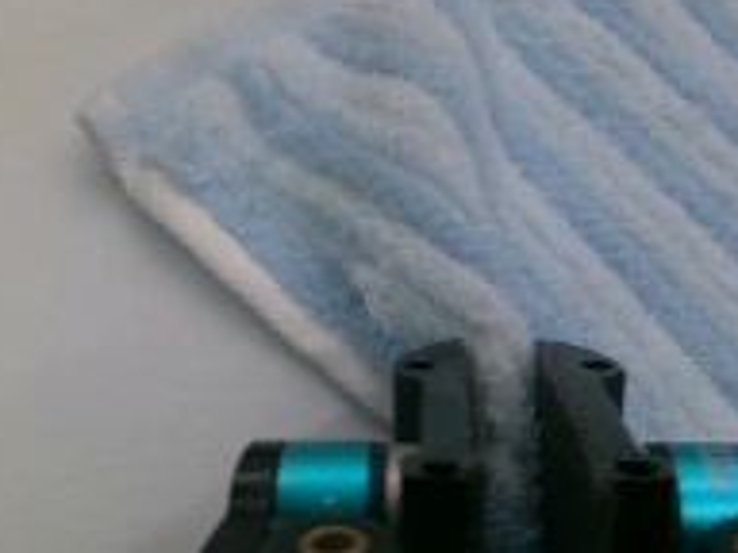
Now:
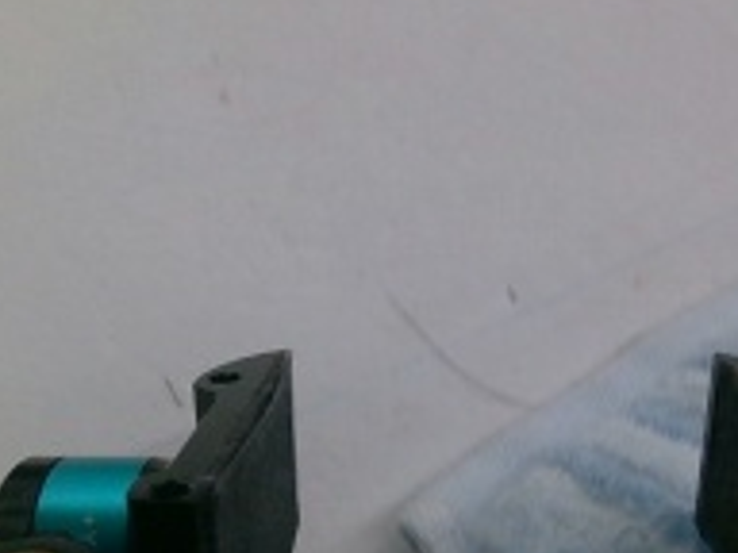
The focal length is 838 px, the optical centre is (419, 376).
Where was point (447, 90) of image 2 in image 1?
[569, 220]
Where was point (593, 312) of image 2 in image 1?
out of view
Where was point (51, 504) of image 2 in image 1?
on the gripper
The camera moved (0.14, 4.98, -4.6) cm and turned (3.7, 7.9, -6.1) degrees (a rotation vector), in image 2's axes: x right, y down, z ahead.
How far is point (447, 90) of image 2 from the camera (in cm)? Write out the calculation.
Same point in image 1: (569, 220)
Lens distortion: small
With the camera's turn undone = (569, 220) rotated by (-3.7, -7.9, 6.1) degrees = (464, 288)
Parallax in y = 288 - 90 = 198 px
Pixels from centre = 288 - 376 = -88 px
Depth = (focal length * move down - pixels from centre * move ahead) / parallax = (838 * 4.98 - (-88) * (-4.6)) / 198 = (4173.24 - 404.8) / 198 = 3768.44 / 198 = 19.0 cm
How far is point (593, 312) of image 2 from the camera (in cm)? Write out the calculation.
Same point in image 1: out of view, so can't triangulate
Depth ≈ 16.1 cm
